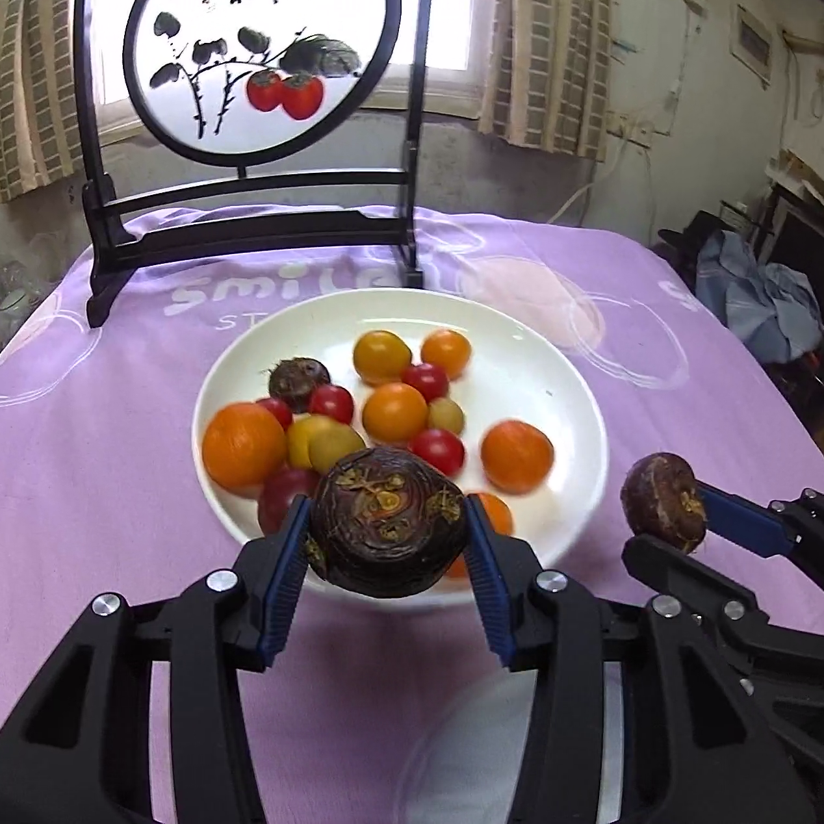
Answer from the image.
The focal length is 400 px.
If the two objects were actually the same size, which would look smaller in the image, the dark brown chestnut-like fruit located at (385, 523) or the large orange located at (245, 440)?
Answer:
the large orange
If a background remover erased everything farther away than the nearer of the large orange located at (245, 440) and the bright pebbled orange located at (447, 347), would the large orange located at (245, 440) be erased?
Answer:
no
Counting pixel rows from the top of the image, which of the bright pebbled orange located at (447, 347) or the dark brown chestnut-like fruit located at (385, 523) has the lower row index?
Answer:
the bright pebbled orange
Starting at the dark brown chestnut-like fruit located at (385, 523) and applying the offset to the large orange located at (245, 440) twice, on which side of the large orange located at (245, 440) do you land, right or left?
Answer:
left
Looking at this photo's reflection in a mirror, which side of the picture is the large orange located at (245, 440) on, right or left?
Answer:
right
